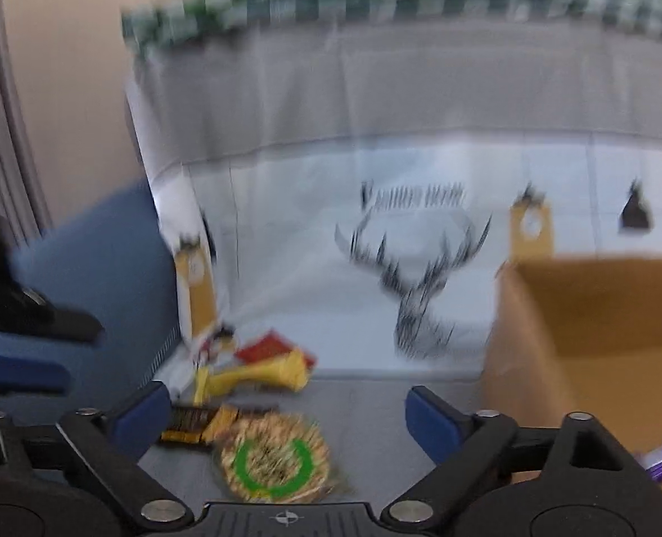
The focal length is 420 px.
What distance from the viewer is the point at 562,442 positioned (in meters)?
0.074

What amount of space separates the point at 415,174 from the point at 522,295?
268 mm

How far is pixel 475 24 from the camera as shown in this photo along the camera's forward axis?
45.0 centimetres

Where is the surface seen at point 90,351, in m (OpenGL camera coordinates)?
(-0.188, -0.065, -0.287)

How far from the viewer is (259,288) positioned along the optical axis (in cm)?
51.8

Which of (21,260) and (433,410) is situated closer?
(433,410)

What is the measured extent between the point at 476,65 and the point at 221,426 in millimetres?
499

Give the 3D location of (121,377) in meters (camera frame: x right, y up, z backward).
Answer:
(-0.183, -0.096, -0.328)

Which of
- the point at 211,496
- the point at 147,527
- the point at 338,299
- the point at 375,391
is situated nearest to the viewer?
the point at 147,527

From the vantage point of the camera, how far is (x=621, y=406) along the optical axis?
28.4cm

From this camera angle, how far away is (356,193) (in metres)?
0.509

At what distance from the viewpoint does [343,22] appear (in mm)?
467

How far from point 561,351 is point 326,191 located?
32.3cm

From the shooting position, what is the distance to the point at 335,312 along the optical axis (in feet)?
1.624

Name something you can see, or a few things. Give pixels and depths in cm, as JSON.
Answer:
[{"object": "cardboard box", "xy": [630, 324], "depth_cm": 32.3}, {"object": "round nut snack", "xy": [274, 462], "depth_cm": 27.9}]

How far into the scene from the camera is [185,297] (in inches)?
16.70

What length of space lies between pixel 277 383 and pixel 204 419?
0.072 meters

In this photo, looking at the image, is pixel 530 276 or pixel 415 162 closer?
pixel 530 276
